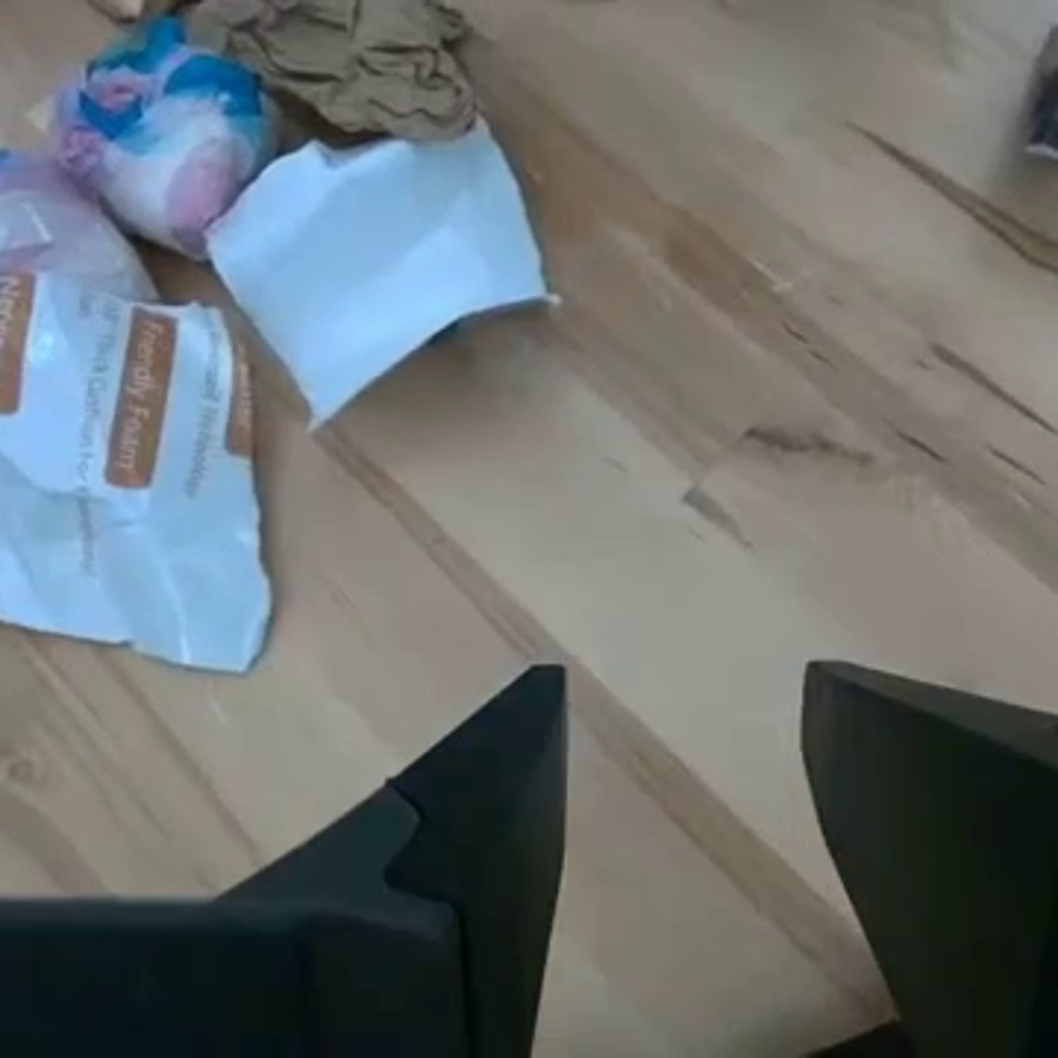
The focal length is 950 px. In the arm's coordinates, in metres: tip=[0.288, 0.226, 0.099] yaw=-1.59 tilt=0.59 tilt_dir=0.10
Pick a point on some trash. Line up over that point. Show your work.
Trash: pixel (371, 239)
Spot straight below the gripper: (681, 727)
Error right in the image ~ -0.073 m
Error up in the image ~ 0.118 m
Image right, in the arm's axes = (cos(yaw), sin(yaw)) = (cos(-1.59), sin(-1.59)) = (-0.019, -1.000)
Image up, in the arm's axes = (-sin(yaw), cos(yaw)) = (1.000, -0.019)
Move = error right * image right + error up * image up = -0.073 * (-0.019, -1.000) + 0.118 * (1.000, -0.019) = (0.119, 0.071) m
Target = tip + move = (0.288, 0.226) + (0.119, 0.071) = (0.407, 0.297) m
Distance to move = sqrt(0.119**2 + 0.071**2) = 0.139 m
Lined up before the move (within 0.02 m)? 0.139 >= 0.02, so no
